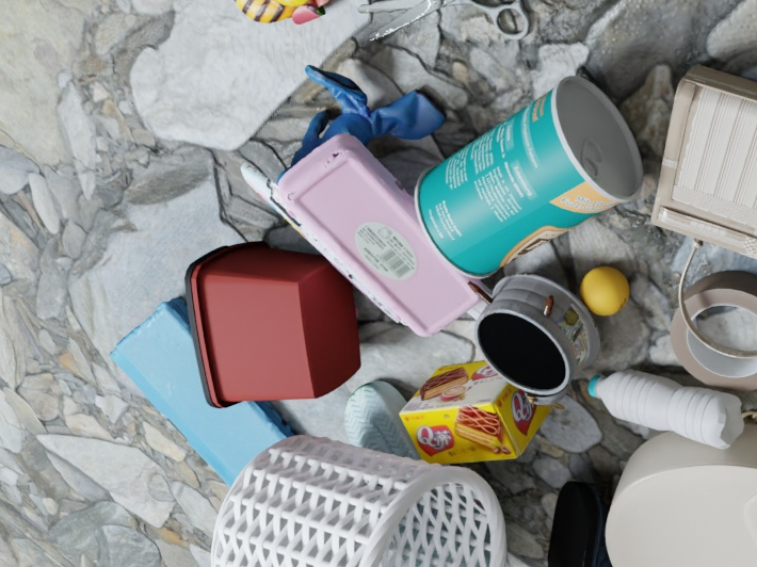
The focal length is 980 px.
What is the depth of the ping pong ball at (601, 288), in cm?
79.6
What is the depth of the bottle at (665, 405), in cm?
81.4
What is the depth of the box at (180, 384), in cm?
108.5
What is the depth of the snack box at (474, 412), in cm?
89.0
